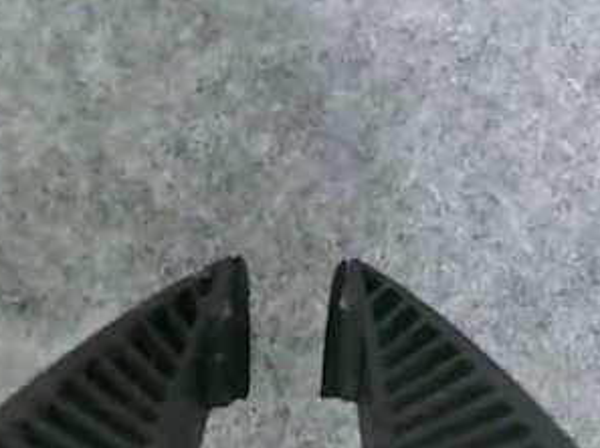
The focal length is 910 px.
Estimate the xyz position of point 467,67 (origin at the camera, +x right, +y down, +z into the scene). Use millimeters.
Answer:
(30, -28, 160)

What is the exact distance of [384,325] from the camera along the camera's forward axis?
0.386ft

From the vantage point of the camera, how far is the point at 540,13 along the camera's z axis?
16.4 cm

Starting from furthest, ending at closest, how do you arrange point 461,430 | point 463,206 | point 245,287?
point 463,206 > point 245,287 > point 461,430

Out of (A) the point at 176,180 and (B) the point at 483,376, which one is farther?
(A) the point at 176,180

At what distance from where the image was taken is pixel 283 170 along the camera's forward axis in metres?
0.15

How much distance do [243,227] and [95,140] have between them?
0.03 metres

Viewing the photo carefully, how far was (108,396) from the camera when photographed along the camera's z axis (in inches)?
4.09

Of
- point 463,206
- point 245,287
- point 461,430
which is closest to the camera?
point 461,430

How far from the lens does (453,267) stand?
0.517 feet

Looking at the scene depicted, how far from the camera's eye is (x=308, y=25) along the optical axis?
15.4 cm

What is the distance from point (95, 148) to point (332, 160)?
0.128 ft

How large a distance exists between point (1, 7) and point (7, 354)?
5.4 centimetres

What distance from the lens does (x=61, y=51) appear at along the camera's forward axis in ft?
0.47

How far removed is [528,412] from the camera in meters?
0.10

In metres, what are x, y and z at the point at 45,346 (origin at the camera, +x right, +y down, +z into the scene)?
(-0.039, 0.018, 0.142)

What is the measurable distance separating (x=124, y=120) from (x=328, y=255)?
40 millimetres

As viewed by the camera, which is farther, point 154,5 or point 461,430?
point 154,5

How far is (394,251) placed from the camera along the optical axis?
0.15 meters

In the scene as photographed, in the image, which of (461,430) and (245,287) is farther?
(245,287)

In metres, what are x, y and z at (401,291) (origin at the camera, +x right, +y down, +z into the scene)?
(0.014, 0.009, 0.123)

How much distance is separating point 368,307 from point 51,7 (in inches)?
2.81
